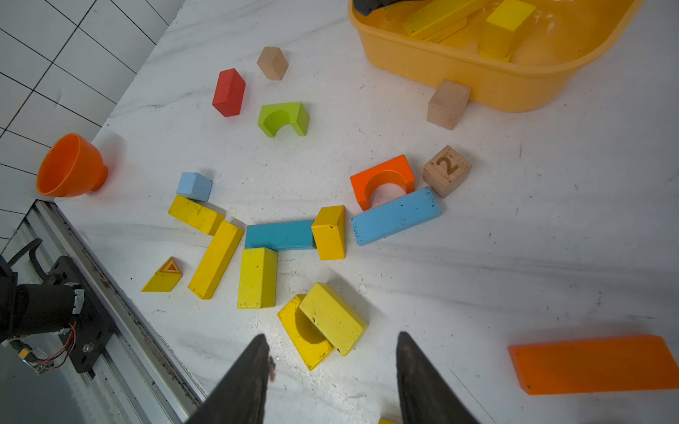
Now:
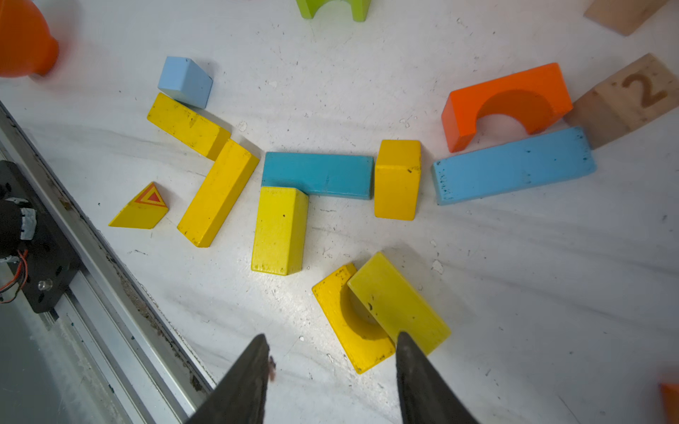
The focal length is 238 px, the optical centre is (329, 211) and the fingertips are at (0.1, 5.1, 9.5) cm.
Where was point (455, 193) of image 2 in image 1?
[363, 237]
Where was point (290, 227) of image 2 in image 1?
[262, 274]
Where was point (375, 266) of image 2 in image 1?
[315, 291]
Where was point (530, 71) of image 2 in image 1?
[390, 160]
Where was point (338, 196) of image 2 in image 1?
[295, 249]
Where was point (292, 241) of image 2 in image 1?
[264, 283]
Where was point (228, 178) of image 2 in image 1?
[222, 247]
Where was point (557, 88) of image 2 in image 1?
[405, 168]
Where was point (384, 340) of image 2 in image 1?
[324, 342]
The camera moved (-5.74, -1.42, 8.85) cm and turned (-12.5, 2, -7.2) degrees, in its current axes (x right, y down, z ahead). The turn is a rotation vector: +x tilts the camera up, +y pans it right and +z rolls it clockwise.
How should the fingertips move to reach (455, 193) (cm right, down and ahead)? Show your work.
In image 1: (363, 237)
Lens distortion: small
Without the rotation = (363, 237) rotated by (12.5, -2, 7.2) degrees = (354, 189)
Shift in x = 354 - 455 = -101 px
Pixels from centre = 354 - 329 = 25 px
Depth = (focal length * move right - pixels from centre * move ahead) / shift = (238 * (-5.74) - 25 * 8.85) / (-101) = (-1366.12 - 221.25) / (-101) = -1587.37 / (-101) = 15.7 cm
Right of the camera = (x - centre x) * depth / focal length = (455 - 329) * 15.7 / 238 = 8.3 cm
Down from the camera = (y - centre y) * depth / focal length = (193 - 211) * 15.7 / 238 = -1.2 cm
From the fingertips = (right, down, depth) - fingertips = (8.3, -1.2, 15.7) - (0.1, 5.1, 9.5) = (8.2, -6.3, 6.2) cm
Would closing now pinch that exact spot? no
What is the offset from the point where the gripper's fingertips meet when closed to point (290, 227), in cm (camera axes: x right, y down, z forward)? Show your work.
In image 1: (262, 274)
Lens distortion: small
Without the rotation = (262, 274) rotated by (12.5, -2, 7.2) degrees = (251, 212)
Shift in x = 251 - 290 = -39 px
Pixels from centre = 251 - 329 = -78 px
Depth = (focal length * move right - pixels from centre * move ahead) / shift = (238 * (-5.74) - (-78) * 8.85) / (-39) = (-1366.12 - (-690.3)) / (-39) = -675.82 / (-39) = 17.3 cm
Right of the camera = (x - centre x) * depth / focal length = (290 - 329) * 17.3 / 238 = -2.8 cm
Down from the camera = (y - centre y) * depth / focal length = (227 - 211) * 17.3 / 238 = 1.2 cm
From the fingertips = (right, down, depth) - fingertips = (-2.8, 1.2, 17.3) - (0.1, 5.1, 9.5) = (-2.9, -3.9, 7.8) cm
Would closing now pinch that exact spot? no
